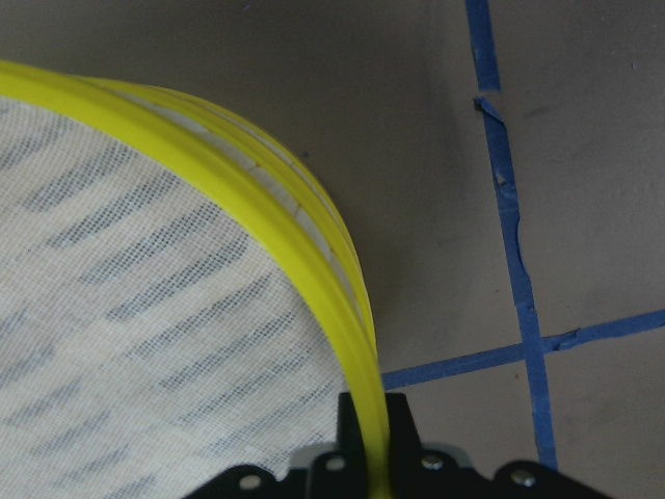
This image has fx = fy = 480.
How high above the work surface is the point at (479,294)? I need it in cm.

approximately 0.0cm

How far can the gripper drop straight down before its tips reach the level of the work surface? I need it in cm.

approximately 9.2cm

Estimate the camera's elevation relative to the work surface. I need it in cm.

approximately 23.4cm

